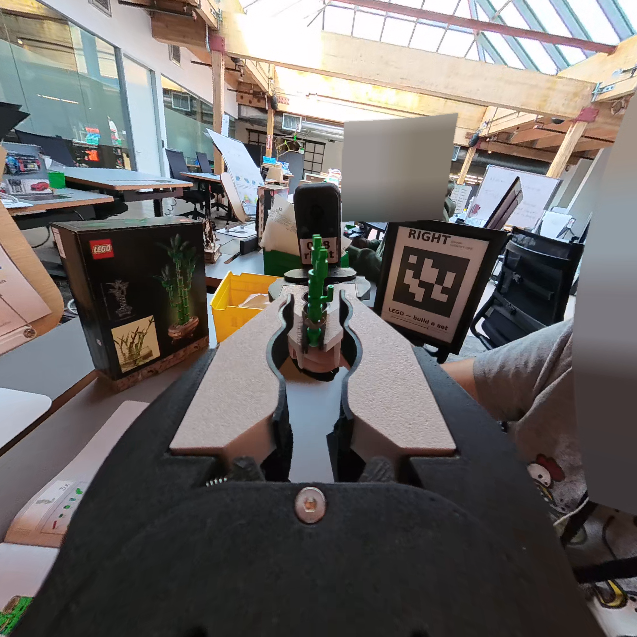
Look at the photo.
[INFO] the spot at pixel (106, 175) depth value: 231 cm
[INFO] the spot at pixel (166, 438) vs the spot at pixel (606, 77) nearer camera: the spot at pixel (166, 438)
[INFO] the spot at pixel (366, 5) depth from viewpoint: 447 cm
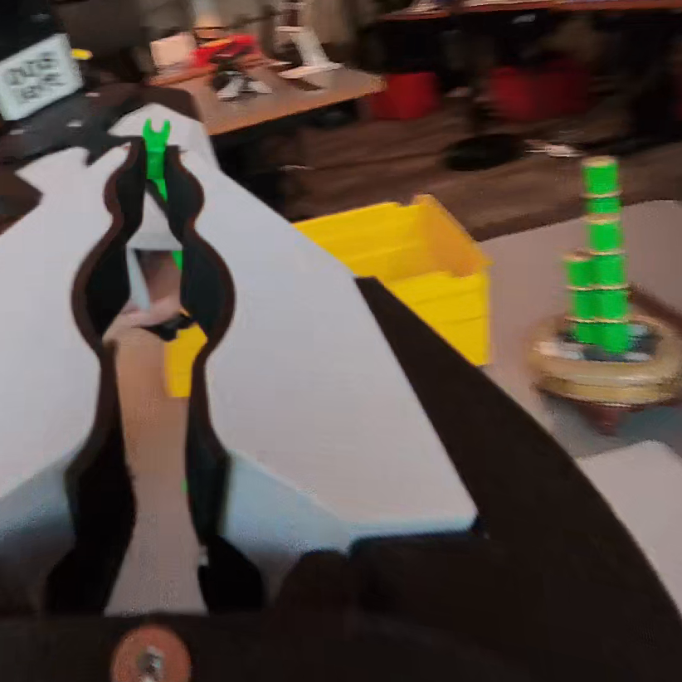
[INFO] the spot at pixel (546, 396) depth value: 62 cm
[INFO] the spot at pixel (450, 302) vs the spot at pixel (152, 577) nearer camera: the spot at pixel (152, 577)
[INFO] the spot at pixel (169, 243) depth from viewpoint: 19 cm
